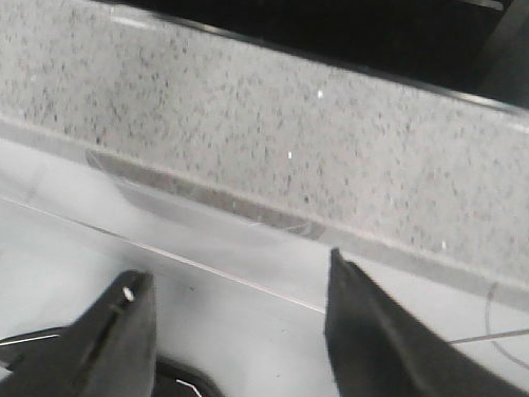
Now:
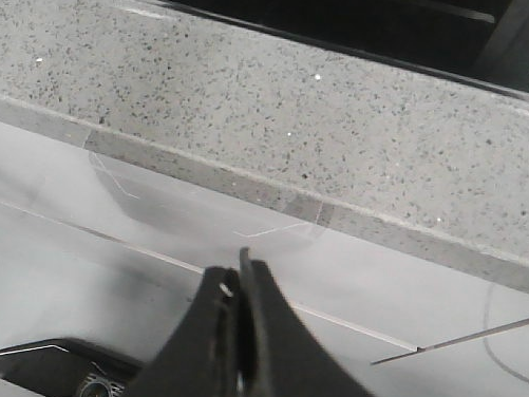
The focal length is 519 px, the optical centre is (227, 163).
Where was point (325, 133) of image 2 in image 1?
[328, 154]
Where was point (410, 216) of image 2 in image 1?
[414, 242]
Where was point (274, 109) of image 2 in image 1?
[274, 128]
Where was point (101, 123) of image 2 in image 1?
[98, 143]
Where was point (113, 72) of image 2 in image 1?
[109, 89]
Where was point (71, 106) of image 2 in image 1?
[66, 125]
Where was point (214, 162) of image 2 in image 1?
[214, 184]
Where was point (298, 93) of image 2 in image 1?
[299, 112]
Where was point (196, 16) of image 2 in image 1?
[195, 30]
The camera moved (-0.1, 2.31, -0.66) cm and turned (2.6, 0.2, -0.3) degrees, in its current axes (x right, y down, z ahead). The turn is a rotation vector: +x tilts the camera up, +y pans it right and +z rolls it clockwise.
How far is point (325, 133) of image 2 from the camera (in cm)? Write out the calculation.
Match in image 1: (328, 154)
Lens distortion: small
With the camera's turn undone = (328, 154) rotated by (-2.6, -0.2, 0.3) degrees = (326, 178)
Parallax in y = 178 - 133 = 45 px
Pixels from centre = 178 - 163 = 15 px
Depth = (focal length * move down - pixels from centre * move ahead) / parallax = (519 * 2.31 - 15 * (-0.66)) / 45 = (1198.89 - (-9.9)) / 45 = 1208.79 / 45 = 26.9 cm
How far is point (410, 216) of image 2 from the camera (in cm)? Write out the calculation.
Match in image 1: (414, 242)
Lens distortion: small
With the camera's turn undone = (414, 242) rotated by (-2.6, -0.2, 0.3) degrees = (413, 267)
Parallax in y = 267 - 216 = 51 px
Pixels from centre = 267 - 163 = 104 px
Depth = (focal length * move down - pixels from centre * move ahead) / parallax = (519 * 2.31 - 104 * (-0.66)) / 51 = (1198.89 - (-68.64)) / 51 = 1267.53 / 51 = 24.9 cm
